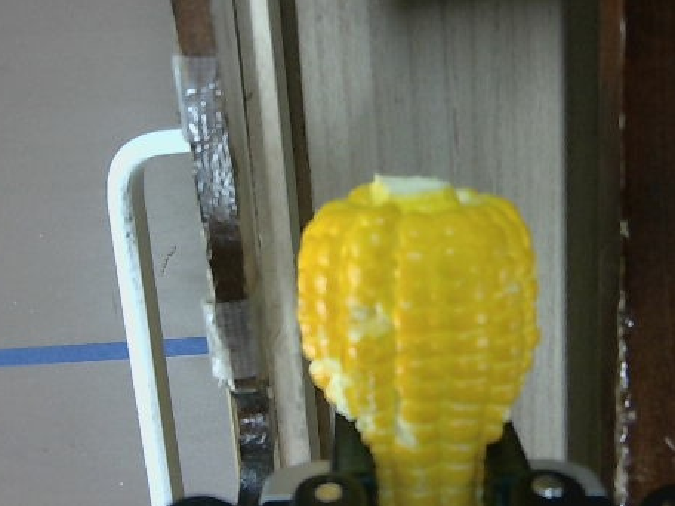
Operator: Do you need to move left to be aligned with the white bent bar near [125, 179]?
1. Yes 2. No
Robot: 1.
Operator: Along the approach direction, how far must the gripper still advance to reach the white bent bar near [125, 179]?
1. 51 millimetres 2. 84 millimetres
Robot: 1.
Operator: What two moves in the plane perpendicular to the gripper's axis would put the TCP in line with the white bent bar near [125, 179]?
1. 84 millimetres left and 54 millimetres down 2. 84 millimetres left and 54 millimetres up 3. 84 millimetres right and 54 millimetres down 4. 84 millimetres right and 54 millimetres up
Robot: 2.
